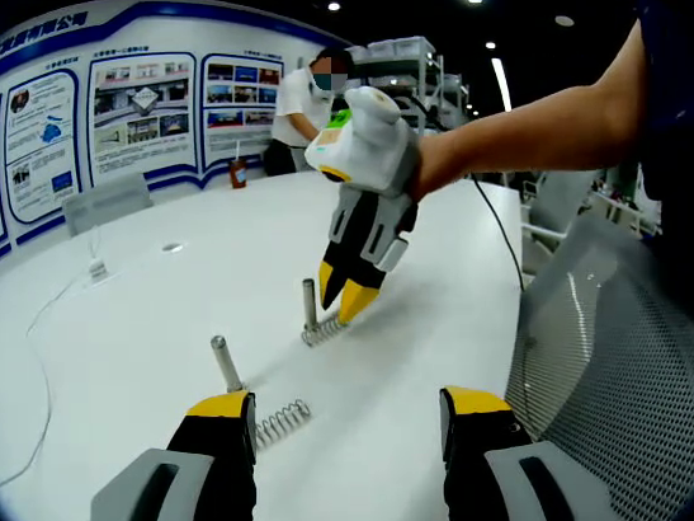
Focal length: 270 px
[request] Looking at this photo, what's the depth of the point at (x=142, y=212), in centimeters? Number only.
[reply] 76.4
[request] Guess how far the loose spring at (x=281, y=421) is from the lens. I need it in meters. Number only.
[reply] 0.173
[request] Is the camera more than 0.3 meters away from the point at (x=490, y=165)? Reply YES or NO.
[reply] NO
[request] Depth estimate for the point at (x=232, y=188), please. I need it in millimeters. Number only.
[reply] 1042
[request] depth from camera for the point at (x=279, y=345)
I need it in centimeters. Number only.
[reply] 25.1
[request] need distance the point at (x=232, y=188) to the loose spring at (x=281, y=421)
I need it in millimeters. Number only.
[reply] 1061
